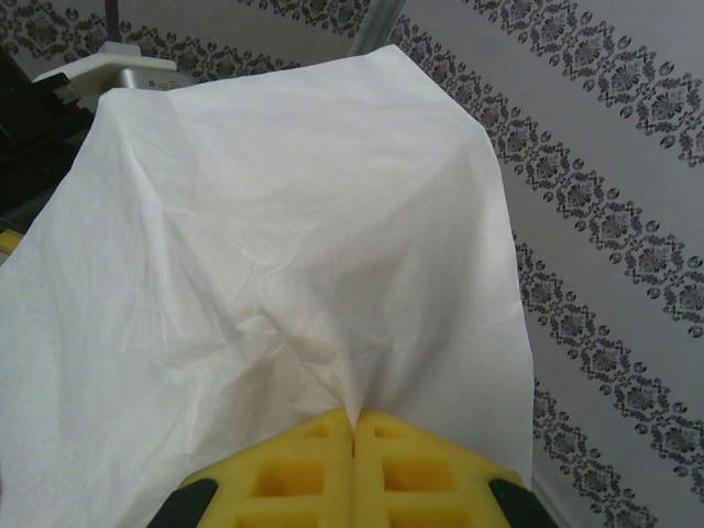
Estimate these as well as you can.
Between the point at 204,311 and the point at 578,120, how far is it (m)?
0.611 m
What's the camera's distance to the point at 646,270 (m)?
0.532 m
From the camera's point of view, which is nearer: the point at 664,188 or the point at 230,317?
The point at 230,317
